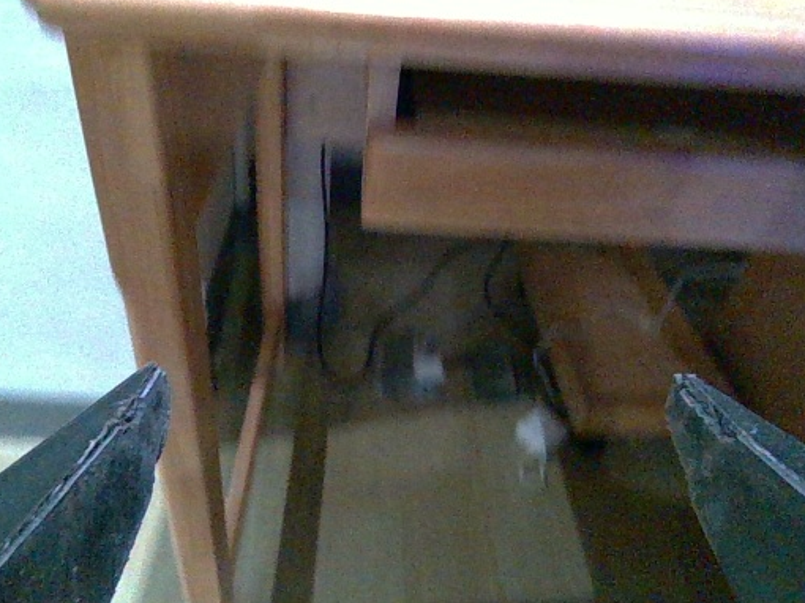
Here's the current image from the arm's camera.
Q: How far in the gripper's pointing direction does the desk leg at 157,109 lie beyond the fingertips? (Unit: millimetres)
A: 208 mm.
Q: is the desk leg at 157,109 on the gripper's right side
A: No.
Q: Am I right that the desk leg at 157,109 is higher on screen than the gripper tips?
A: Yes.
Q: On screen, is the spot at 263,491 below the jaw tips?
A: Yes.
